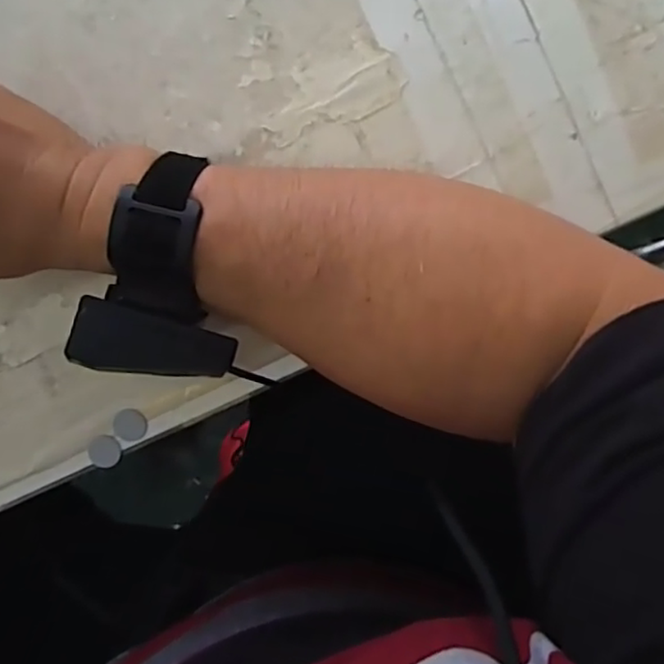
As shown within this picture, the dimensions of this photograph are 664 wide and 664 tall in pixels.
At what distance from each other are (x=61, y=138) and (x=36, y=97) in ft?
0.222

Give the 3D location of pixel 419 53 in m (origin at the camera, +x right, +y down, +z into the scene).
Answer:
(0.042, -0.134, 0.314)

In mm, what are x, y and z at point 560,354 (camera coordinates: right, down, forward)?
(85, 8, 244)

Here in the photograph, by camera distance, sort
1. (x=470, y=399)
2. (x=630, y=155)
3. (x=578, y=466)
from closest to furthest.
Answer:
(x=578, y=466)
(x=470, y=399)
(x=630, y=155)

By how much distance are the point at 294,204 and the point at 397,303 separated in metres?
0.059

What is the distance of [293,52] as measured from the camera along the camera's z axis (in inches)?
12.59

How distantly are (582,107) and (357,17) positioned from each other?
0.380ft

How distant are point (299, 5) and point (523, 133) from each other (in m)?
0.125

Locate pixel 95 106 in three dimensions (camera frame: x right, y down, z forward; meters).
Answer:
(-0.119, -0.114, 0.328)

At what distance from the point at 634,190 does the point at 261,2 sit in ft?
0.666

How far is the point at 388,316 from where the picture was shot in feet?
0.838

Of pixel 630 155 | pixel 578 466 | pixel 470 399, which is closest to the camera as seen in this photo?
pixel 578 466

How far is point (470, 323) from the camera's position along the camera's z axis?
0.810 ft

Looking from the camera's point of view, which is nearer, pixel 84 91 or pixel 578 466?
pixel 578 466

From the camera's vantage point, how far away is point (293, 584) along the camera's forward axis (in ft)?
1.180

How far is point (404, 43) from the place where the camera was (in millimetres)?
314

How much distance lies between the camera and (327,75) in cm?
31.9

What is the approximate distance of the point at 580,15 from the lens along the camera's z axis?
1.002ft

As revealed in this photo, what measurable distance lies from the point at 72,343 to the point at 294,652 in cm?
17.9

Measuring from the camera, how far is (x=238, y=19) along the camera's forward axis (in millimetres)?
320

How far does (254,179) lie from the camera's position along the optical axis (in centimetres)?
27.2

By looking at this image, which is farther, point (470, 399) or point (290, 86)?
point (290, 86)

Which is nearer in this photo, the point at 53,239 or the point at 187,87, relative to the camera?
the point at 53,239
